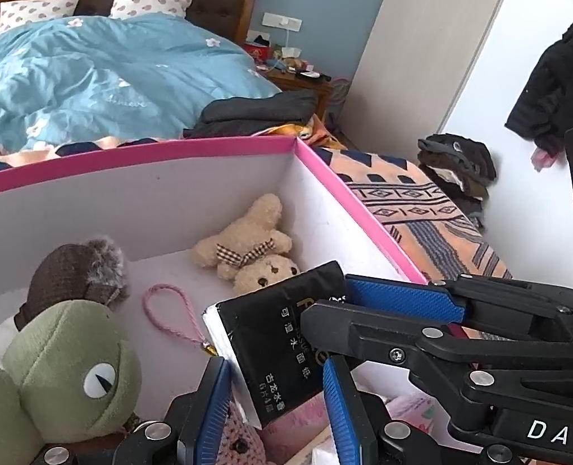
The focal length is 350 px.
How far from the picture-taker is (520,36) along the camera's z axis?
115.0 centimetres

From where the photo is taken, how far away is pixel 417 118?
1.83 meters

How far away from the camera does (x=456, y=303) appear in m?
0.13

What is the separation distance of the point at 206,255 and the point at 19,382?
0.553 ft

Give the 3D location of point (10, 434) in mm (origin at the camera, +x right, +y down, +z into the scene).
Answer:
(-111, 76, 87)

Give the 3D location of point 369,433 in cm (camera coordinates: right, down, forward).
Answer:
(2.1, 4.8, 7.2)

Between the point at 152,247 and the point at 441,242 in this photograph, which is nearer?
the point at 152,247

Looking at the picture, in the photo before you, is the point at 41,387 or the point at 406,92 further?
the point at 406,92

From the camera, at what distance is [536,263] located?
1.24 m

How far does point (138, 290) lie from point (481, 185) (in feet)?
5.14

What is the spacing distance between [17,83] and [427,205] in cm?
97.3

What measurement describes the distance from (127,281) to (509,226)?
163.4 cm

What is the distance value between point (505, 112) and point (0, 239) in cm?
176.8

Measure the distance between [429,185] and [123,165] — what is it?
47.4 cm

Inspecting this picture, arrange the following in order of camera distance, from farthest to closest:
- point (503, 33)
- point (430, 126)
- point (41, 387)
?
1. point (430, 126)
2. point (503, 33)
3. point (41, 387)

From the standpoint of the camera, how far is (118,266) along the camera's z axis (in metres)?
0.18

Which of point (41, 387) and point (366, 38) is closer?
point (41, 387)

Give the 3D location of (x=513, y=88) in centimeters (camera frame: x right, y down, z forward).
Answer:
(104.0, -70.9, 126.0)

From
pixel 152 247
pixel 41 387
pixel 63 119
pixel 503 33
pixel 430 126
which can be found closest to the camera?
pixel 41 387

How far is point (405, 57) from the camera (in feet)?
5.99

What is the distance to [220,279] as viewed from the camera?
10.44 inches

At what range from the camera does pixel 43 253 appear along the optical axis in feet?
0.66

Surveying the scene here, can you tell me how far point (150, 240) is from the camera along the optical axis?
251 millimetres
